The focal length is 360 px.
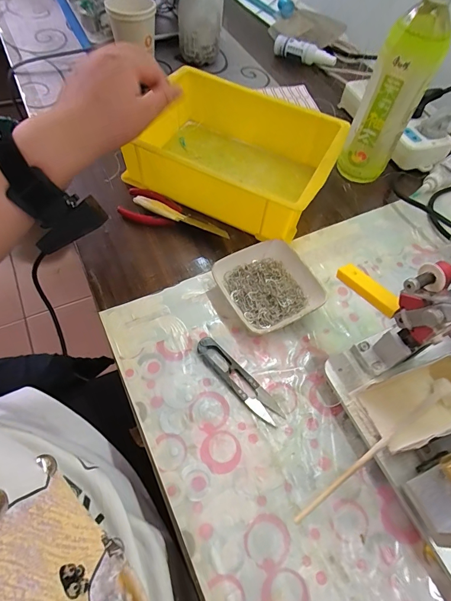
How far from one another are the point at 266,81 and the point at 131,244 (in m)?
0.419

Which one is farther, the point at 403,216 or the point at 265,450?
the point at 403,216

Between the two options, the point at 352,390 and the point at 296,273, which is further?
the point at 296,273

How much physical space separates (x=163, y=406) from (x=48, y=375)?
175mm

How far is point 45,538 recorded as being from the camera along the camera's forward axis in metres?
0.180

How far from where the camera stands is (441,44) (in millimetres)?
355

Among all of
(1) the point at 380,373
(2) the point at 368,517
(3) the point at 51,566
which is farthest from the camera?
(1) the point at 380,373

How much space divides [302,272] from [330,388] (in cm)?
12.6

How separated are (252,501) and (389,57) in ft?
1.484

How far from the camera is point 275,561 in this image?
10.53 inches

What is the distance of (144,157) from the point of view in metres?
0.411

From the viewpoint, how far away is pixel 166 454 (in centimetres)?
29.9

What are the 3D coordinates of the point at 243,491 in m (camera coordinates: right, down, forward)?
(0.015, 0.154, 0.289)

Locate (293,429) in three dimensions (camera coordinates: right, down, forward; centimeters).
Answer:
(6.0, 11.4, 31.8)

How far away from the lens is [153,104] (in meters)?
0.334

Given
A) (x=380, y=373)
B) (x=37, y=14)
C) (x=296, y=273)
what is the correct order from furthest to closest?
1. (x=37, y=14)
2. (x=296, y=273)
3. (x=380, y=373)

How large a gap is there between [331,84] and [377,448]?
0.649m

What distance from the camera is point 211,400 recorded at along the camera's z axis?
32.5cm

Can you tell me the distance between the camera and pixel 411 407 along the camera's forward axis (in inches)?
11.93

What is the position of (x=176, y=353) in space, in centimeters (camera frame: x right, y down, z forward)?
(-4.8, 5.1, 34.7)

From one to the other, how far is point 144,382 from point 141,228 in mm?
193

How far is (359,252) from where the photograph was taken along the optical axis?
43.1 cm

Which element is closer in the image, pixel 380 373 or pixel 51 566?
pixel 51 566
